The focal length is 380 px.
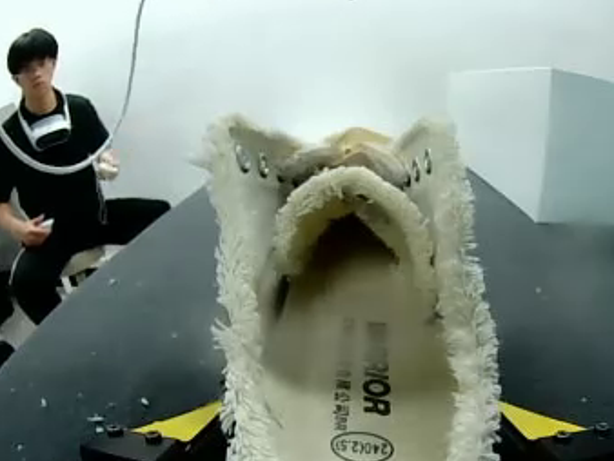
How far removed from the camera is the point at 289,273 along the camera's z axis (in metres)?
0.144

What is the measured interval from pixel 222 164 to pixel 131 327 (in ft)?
0.412

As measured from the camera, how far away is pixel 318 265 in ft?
0.501

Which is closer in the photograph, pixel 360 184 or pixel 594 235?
pixel 360 184

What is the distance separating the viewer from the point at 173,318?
0.202 m

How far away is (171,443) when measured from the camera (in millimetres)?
75

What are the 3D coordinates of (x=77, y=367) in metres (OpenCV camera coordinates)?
(-0.123, 0.066, 0.165)

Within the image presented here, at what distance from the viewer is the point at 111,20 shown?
141.8 centimetres

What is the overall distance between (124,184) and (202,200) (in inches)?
61.49

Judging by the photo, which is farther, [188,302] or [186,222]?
[186,222]

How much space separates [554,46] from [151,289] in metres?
1.718

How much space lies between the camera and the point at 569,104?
25.5 cm

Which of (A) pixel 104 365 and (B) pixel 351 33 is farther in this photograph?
(B) pixel 351 33

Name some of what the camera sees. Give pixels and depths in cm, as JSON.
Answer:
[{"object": "shoe", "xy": [349, 389], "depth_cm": 10.8}]

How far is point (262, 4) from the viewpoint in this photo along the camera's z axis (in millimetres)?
1401

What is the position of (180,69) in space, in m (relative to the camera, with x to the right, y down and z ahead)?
(-0.573, -0.716, 1.537)

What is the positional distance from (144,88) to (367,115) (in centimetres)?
101.6

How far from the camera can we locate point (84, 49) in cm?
147.3
